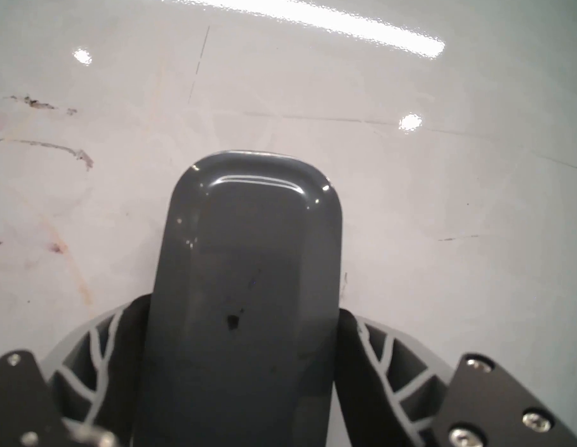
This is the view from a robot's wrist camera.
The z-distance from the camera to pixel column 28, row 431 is 4.1cm.
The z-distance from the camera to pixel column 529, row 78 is 17.8cm.
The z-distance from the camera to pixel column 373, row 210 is 13.6cm.
